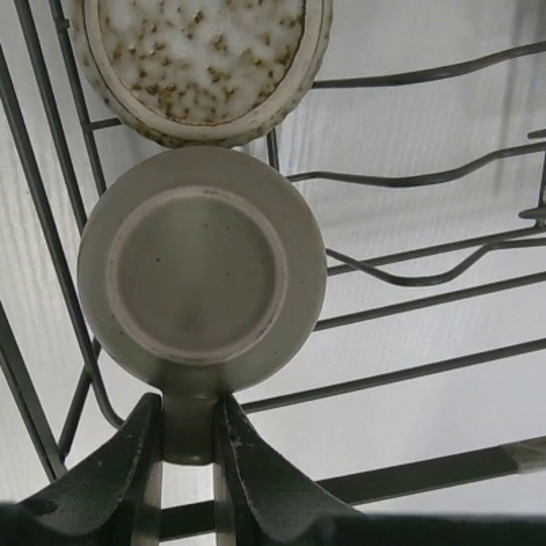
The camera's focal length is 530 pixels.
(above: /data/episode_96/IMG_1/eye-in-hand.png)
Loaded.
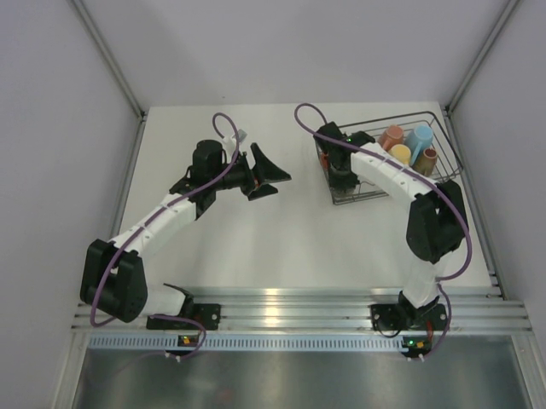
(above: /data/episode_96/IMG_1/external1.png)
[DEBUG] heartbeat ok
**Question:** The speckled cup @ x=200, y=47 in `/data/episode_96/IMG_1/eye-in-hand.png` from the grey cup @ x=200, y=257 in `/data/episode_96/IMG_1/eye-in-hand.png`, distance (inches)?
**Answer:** 1.8 inches

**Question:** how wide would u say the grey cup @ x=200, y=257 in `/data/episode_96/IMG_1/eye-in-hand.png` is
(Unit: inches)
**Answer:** 2.2 inches

